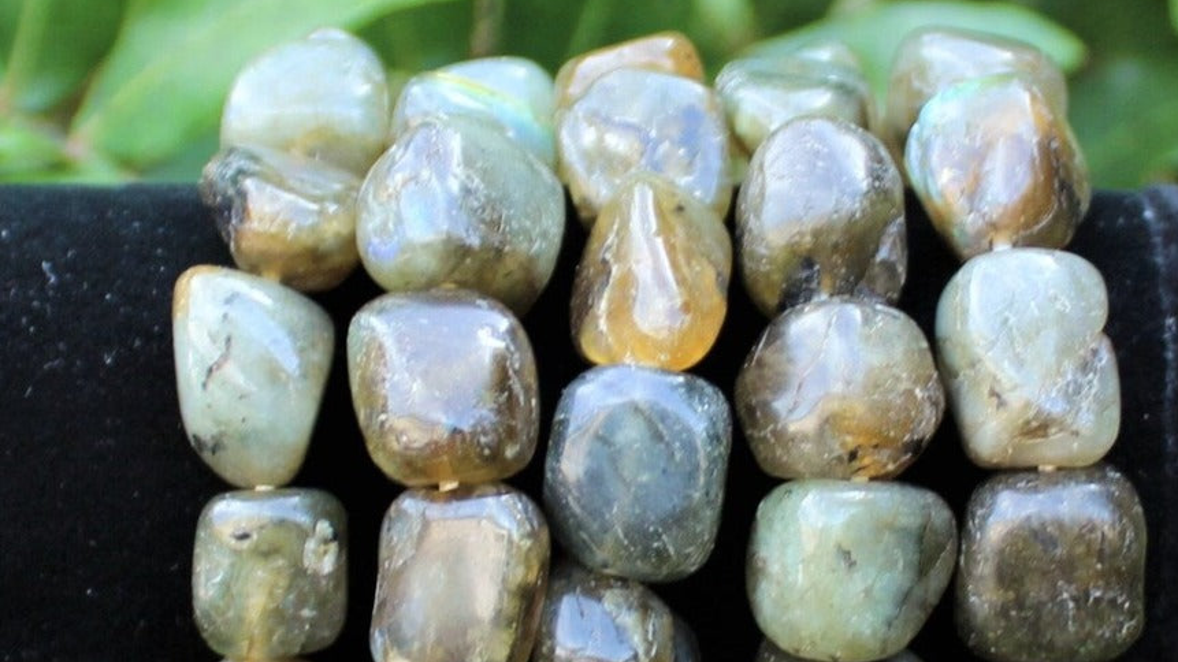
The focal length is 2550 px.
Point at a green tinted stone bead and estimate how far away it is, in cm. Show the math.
Pixel: (639, 471)
Endpoints: (636, 580), (640, 368)
Apparent span = √((640 - 636)² + (580 - 368)²) = 212 px
True span ≈ 1.6 cm
Distance from the camera = focal length × true span / apparent span = 2550 × 1.6 / 212 = 19.2 cm
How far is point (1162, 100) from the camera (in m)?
0.281
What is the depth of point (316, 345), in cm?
20.0
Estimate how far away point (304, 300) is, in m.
0.201
